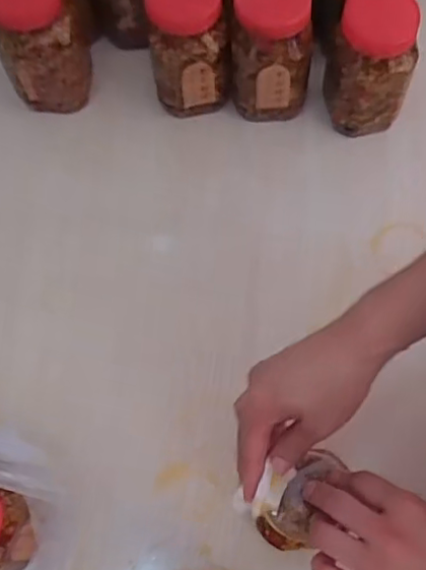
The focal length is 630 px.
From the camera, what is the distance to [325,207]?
0.840 meters

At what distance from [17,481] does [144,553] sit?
13.8 centimetres

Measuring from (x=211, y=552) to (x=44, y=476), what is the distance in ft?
0.549

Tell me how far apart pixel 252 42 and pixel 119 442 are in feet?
1.276

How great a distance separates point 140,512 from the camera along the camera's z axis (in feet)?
1.770

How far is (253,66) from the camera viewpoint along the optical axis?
657 millimetres

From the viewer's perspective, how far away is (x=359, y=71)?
25.35 inches

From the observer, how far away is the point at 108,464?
0.550m

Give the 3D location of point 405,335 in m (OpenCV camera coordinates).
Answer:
(0.117, 0.031, 0.374)

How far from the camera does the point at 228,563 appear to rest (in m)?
0.531

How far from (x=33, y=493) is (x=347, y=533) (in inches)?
9.48

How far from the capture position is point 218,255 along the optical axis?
29.77 inches

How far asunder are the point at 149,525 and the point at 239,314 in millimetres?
296

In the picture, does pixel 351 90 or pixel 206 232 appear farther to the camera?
pixel 206 232

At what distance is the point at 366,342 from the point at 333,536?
128 mm

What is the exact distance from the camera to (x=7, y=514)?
0.468 meters

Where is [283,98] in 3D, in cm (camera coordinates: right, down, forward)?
(7.5, -18.3, 69.2)

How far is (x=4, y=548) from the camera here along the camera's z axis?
461 millimetres

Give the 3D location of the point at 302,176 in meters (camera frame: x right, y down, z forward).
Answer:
(0.114, -0.128, 0.818)
